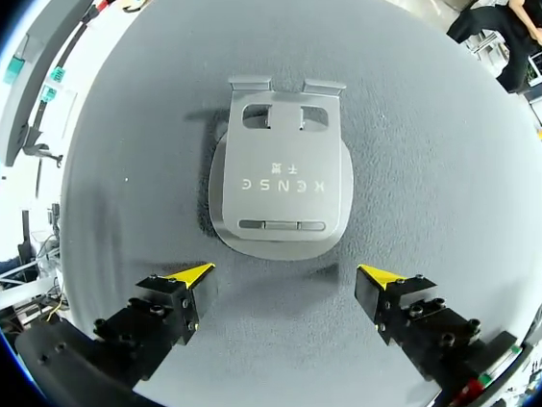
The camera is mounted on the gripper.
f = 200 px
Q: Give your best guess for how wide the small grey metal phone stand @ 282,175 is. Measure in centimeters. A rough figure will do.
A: 8 cm
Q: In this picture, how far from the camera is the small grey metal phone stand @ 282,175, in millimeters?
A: 98 mm
